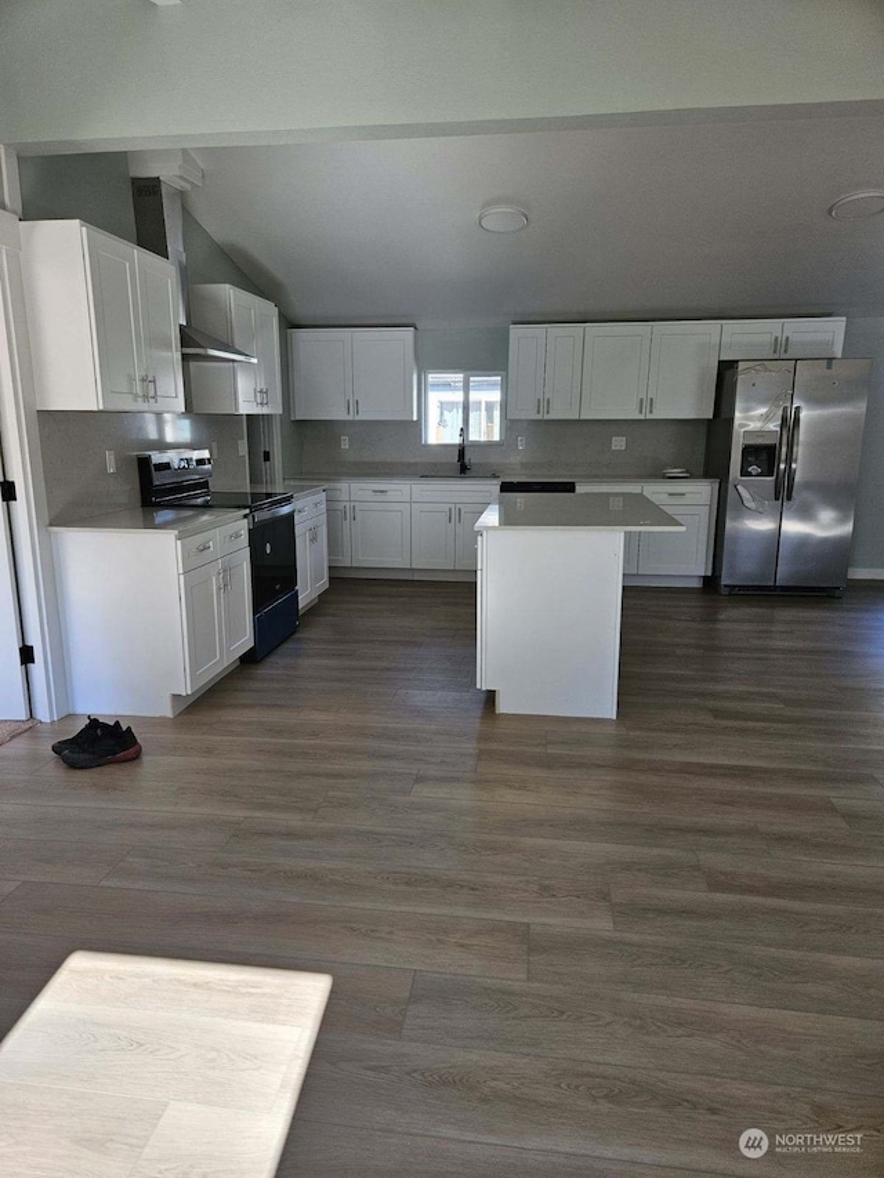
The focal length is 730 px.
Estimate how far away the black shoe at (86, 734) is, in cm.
292.0
